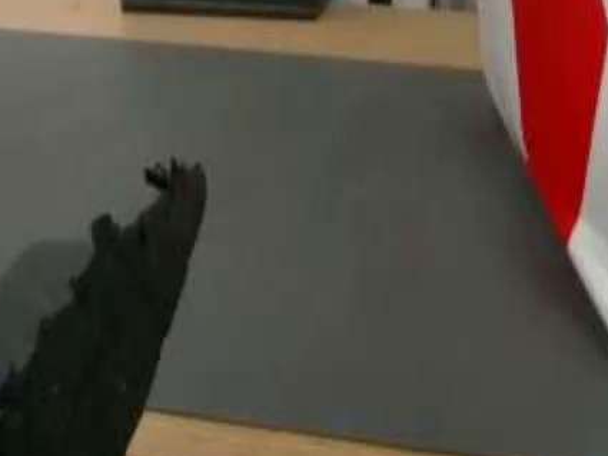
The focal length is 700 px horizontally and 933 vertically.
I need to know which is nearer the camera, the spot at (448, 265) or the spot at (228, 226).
the spot at (448, 265)
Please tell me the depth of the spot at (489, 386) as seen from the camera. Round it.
8 inches
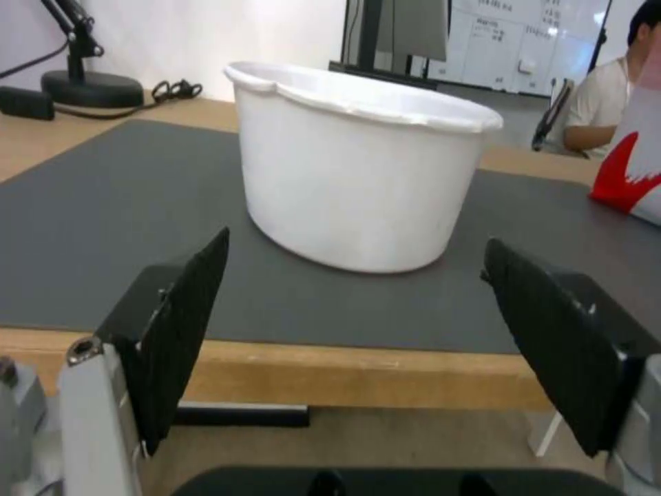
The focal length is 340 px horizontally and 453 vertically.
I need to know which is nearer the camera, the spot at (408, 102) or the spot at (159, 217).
the spot at (159, 217)
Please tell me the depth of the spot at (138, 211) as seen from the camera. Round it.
10 inches
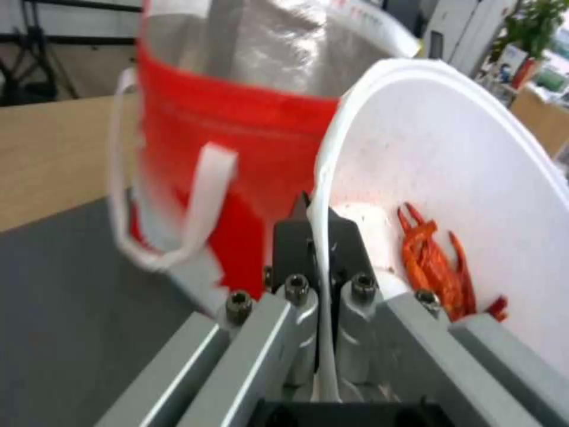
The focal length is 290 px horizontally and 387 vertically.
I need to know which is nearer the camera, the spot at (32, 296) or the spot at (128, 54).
the spot at (32, 296)
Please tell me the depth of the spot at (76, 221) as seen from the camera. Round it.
17 inches
